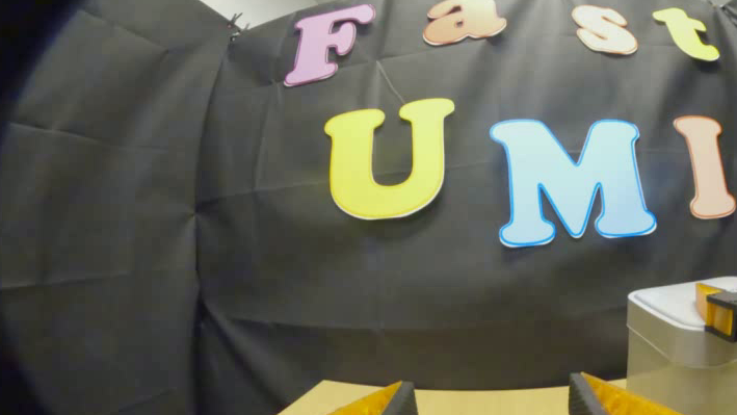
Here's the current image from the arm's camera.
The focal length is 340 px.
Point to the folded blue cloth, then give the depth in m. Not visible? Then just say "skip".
skip
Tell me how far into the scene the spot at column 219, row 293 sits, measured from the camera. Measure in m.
0.955
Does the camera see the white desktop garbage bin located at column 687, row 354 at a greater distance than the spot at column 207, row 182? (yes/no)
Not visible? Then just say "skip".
no
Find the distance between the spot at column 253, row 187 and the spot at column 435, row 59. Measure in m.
0.647
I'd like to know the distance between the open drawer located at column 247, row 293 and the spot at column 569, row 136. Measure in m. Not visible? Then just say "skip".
skip
